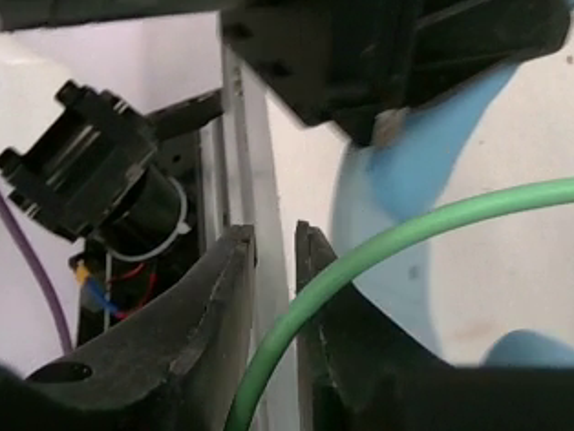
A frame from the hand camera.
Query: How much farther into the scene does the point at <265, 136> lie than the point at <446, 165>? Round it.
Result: The gap is 33 centimetres.
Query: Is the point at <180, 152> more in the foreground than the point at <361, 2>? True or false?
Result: False
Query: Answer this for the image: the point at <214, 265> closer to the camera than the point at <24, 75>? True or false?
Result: True
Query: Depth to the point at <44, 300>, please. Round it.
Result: Its depth is about 53 centimetres.
